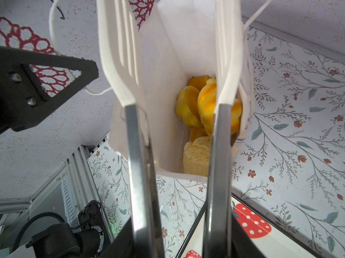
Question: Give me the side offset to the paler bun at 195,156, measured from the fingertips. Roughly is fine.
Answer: Right by 0.02 metres.

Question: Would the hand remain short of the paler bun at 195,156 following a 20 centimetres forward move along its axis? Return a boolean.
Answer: False

